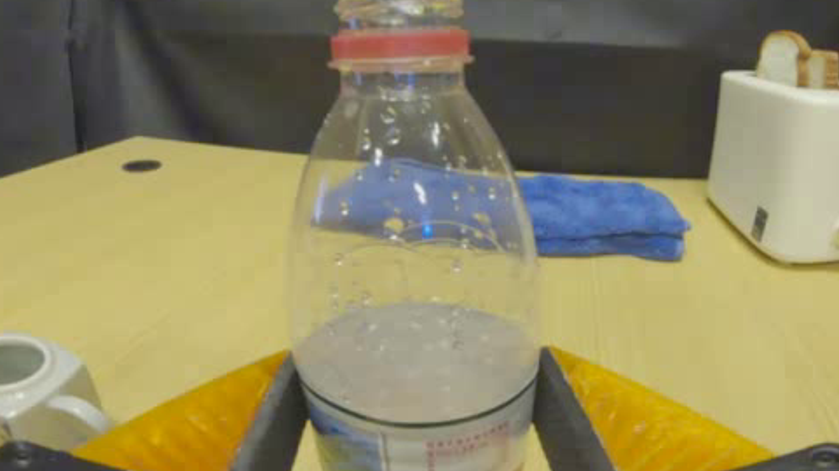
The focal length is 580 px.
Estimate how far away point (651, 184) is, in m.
0.67
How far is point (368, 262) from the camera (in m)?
0.12
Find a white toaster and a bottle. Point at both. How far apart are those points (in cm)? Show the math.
White toaster: at (806, 154), depth ≈ 39.5 cm
Bottle: at (410, 285), depth ≈ 11.5 cm
Offset across the image ≈ 32.5 cm
Depth offset = 39.5 − 11.5 = 28.0 cm
Straight-line distance = √(offset across the image² + depth offset²) = √(32.5² + 28.0²) = 42.9 cm
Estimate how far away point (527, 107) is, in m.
0.74
